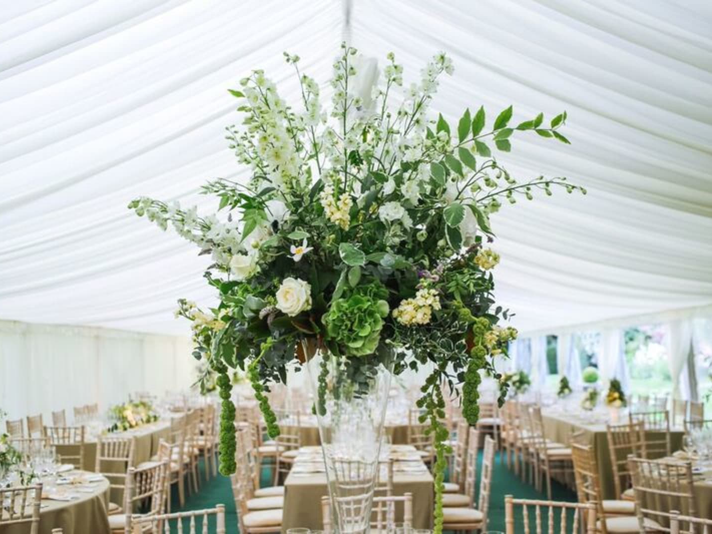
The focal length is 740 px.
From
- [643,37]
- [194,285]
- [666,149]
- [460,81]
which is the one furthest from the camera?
[194,285]

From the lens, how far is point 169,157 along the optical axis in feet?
16.9

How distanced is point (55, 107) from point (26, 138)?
0.91 ft

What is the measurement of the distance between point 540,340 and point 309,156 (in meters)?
16.4

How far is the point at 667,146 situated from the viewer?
4.03 metres

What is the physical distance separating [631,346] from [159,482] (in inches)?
415

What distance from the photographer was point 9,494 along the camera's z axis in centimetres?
509

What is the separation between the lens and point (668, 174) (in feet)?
14.1

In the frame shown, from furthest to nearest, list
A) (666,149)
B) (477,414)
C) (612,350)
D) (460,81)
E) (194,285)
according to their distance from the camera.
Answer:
(612,350)
(194,285)
(460,81)
(666,149)
(477,414)

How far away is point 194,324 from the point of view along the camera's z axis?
1.88m

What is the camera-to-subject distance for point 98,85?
12.7ft

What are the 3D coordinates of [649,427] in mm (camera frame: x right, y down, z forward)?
(3549, 1935, 8880)

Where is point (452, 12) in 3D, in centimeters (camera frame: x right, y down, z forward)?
(51, -135, 390)

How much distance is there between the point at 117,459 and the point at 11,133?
3.99 meters

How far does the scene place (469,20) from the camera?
385cm

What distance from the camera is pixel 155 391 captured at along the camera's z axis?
53.3ft

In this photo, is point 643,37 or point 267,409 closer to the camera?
point 267,409

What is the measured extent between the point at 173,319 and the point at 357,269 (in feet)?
37.3

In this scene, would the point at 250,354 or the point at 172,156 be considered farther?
the point at 172,156

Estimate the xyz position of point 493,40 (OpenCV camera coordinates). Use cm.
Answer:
(72, -119, 386)

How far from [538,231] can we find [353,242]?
517 centimetres

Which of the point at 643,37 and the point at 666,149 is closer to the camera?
the point at 643,37

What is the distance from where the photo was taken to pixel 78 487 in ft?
17.9
